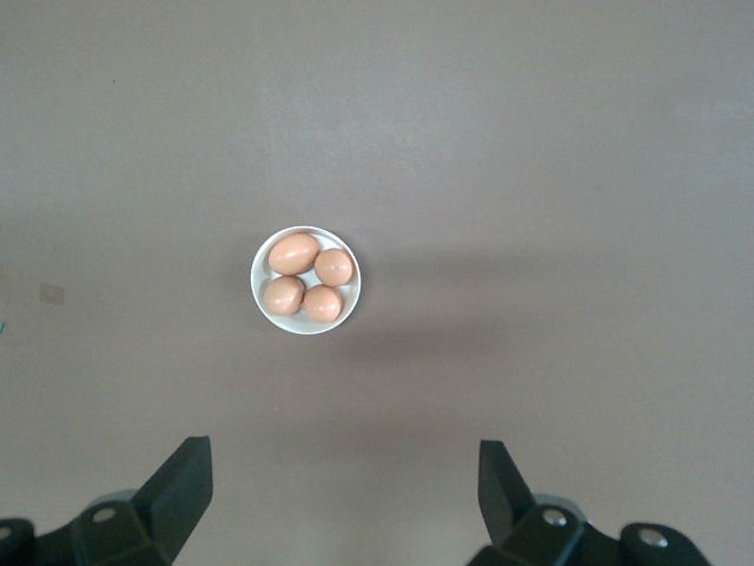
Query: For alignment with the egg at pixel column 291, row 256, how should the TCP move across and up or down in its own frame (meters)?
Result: 0.081 m to the left / 0.052 m up
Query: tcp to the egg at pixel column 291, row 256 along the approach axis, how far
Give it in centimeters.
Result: 33.7 cm
